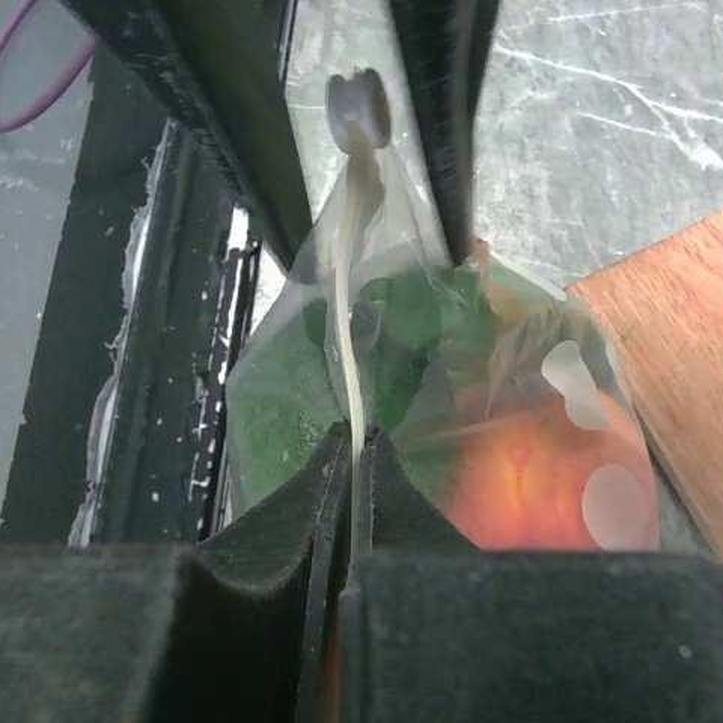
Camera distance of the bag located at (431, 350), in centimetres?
16.3
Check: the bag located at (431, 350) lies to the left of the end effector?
no
